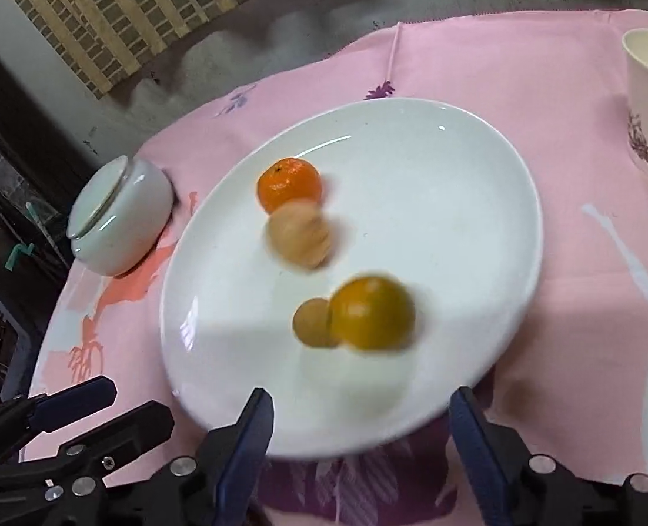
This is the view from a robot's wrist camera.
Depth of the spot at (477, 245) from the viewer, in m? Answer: 0.188 meters
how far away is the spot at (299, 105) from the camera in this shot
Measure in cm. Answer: 35.7 centimeters
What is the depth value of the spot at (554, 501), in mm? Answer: 50 millimeters
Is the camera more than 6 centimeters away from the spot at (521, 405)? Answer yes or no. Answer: Yes
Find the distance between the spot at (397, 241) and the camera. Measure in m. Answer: 0.216 meters
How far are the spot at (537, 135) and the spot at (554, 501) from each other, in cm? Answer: 23.6 centimeters
